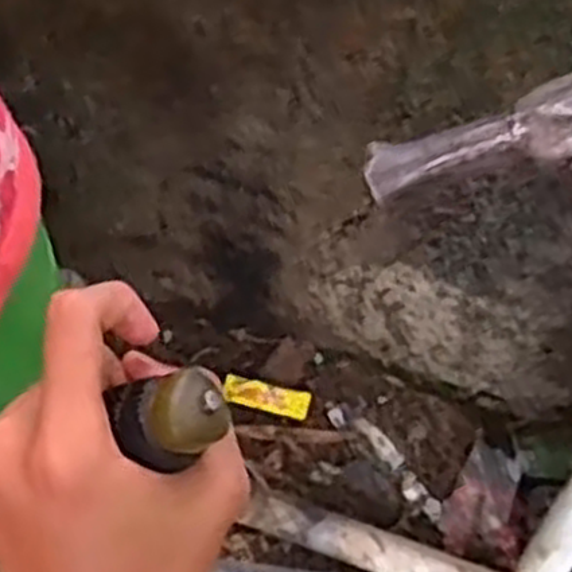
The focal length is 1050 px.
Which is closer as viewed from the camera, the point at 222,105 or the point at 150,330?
the point at 150,330

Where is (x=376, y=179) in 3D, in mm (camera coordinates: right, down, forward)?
(25, -30, 295)

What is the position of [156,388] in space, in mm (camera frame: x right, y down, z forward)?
(-41, 32, 334)

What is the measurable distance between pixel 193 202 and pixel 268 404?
31.6 cm

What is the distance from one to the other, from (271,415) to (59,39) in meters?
0.603

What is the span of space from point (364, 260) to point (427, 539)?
1.287ft

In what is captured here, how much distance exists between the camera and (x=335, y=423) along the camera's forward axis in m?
1.535

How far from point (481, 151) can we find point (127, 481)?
0.145 meters

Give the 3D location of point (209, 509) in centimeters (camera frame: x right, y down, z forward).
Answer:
(-2.6, 7.2, 35.0)

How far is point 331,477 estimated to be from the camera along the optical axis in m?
1.490

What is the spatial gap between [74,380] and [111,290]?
0.035 meters

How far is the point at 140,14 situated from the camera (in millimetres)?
1198

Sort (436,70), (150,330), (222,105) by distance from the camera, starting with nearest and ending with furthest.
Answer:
1. (150,330)
2. (436,70)
3. (222,105)

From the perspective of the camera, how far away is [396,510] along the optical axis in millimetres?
1490

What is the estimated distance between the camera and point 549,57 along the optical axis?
1.074 metres

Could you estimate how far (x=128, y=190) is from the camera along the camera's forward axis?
1.439m

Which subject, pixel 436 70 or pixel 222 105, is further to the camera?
pixel 222 105

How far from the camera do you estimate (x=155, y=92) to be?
1272 mm

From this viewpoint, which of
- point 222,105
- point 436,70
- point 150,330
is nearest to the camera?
point 150,330

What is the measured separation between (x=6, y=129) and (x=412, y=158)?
8.19 inches

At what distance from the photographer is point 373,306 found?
1463mm

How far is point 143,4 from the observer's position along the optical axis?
1.188m
